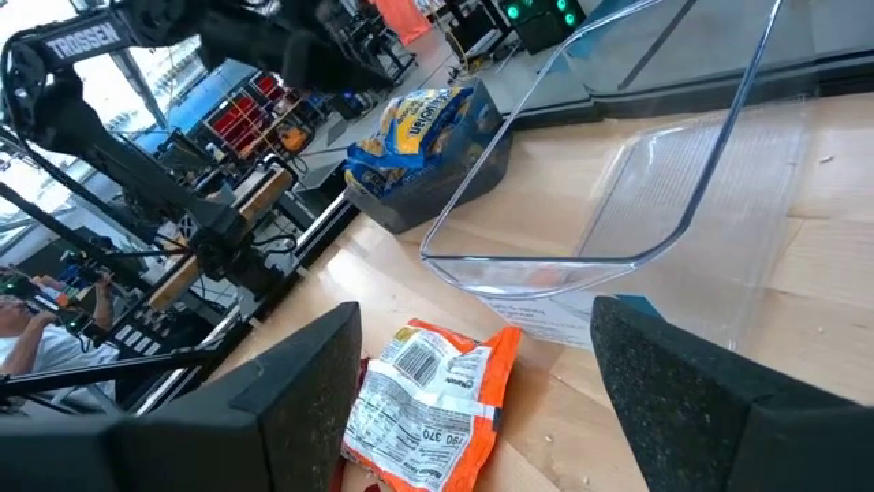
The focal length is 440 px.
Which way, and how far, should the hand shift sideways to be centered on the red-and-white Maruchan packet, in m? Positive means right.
-0.021
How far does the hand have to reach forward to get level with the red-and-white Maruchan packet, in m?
0.118
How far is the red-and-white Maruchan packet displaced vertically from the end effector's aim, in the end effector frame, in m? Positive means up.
-0.151
